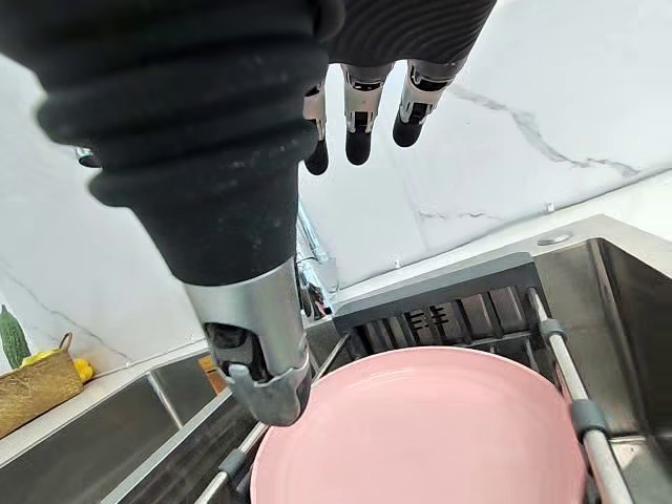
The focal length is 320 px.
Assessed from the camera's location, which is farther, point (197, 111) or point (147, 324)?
point (147, 324)

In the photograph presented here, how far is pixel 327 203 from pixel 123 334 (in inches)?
24.16

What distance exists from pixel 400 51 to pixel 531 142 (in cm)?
42.2

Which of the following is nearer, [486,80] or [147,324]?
[486,80]

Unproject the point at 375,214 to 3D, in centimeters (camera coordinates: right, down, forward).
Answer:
(7.5, -7.6, 49.6)

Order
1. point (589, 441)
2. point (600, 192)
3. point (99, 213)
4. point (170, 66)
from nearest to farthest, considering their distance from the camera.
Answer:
point (170, 66), point (589, 441), point (600, 192), point (99, 213)

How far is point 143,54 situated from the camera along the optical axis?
1.72 inches

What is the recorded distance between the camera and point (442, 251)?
1.547 ft

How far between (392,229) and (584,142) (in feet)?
0.838

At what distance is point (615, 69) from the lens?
0.357 meters

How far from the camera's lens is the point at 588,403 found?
117 mm

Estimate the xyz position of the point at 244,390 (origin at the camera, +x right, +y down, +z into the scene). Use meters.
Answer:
(-0.019, 0.029, 0.073)

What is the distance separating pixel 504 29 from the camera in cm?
36.5

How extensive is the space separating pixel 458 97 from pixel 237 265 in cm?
44.4

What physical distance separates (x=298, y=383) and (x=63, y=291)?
3.047 ft

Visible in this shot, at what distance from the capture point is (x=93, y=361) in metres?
0.824

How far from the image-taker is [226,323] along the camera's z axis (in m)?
0.066

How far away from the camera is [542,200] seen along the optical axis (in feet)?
1.342

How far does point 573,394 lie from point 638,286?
0.114 meters

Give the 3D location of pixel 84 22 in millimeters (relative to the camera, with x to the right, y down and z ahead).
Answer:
(-32, -32, 42)

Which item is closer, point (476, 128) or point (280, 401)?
point (280, 401)

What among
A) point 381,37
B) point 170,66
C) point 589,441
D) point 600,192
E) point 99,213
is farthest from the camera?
point 99,213

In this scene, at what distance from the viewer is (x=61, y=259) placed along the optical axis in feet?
2.391
